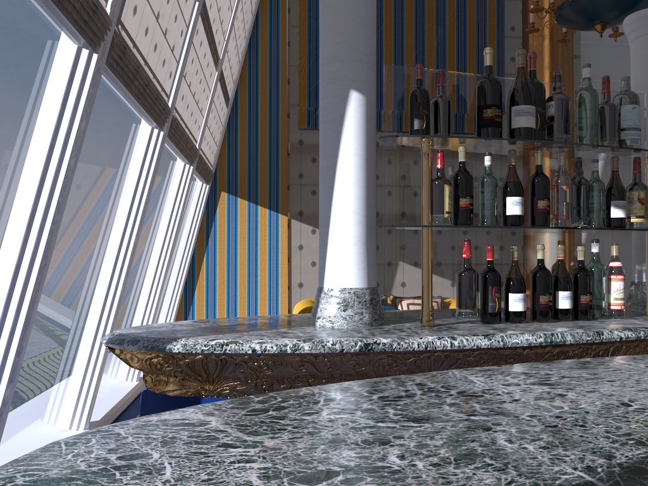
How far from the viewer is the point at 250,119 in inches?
275

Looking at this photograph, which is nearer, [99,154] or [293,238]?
[293,238]

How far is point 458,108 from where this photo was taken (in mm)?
1839

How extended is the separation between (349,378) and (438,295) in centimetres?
49

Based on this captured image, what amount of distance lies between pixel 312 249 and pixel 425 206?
17.9 feet

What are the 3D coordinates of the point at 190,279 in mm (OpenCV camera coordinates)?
(-1786, 372, 6871)

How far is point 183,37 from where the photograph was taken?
3.86 metres

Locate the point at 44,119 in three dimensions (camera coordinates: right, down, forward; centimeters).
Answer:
(-256, -113, 493)

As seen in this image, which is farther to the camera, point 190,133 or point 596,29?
point 190,133

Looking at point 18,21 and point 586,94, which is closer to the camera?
point 586,94

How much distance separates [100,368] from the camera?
12.7 feet

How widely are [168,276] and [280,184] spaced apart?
19234 mm

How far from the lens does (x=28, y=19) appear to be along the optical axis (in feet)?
72.8

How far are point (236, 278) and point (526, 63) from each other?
4083 millimetres

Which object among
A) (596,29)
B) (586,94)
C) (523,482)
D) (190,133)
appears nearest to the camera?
(523,482)

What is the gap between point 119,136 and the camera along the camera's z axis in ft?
77.2

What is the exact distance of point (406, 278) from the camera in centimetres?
177

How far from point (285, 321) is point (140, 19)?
1.99 meters

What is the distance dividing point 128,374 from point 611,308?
4577 millimetres

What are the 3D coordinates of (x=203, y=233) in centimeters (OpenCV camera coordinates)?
(-163, -19, 690)

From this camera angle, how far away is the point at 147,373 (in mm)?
1527

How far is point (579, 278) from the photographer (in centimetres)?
183

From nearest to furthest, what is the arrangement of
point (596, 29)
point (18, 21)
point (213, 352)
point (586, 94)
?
1. point (213, 352)
2. point (586, 94)
3. point (596, 29)
4. point (18, 21)
